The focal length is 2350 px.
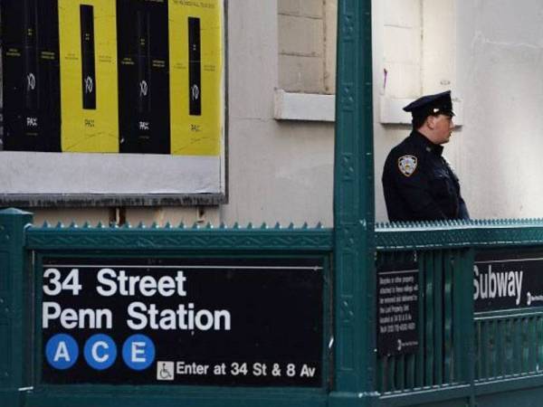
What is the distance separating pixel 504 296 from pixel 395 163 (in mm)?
1902

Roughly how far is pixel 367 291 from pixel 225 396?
77 cm

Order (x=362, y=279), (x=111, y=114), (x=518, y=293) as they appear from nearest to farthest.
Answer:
(x=362, y=279), (x=518, y=293), (x=111, y=114)

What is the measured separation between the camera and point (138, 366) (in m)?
10.2

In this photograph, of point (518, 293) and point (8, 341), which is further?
point (518, 293)

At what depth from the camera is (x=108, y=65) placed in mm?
14960

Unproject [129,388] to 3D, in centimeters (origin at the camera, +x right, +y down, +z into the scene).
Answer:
(-61, 80, 1014)

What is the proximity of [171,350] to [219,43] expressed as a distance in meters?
6.21

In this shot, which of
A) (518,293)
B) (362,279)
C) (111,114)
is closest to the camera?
(362,279)

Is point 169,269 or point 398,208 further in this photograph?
point 398,208

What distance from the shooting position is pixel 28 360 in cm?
1019

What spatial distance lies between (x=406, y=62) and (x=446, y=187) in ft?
18.6

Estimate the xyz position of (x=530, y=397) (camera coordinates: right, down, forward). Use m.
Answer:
(1.33, 1.00, 12.06)

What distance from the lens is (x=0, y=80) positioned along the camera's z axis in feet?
45.8

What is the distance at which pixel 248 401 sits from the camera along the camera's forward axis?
33.0 ft

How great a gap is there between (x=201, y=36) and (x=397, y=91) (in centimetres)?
340

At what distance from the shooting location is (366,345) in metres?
9.93

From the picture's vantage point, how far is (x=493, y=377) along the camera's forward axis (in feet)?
38.3

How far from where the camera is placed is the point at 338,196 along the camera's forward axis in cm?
990

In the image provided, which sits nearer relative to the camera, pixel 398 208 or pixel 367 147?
pixel 367 147

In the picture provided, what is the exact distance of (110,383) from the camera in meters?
10.2

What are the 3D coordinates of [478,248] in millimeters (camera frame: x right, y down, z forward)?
(1015, 220, 11535)

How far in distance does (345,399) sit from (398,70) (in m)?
9.37
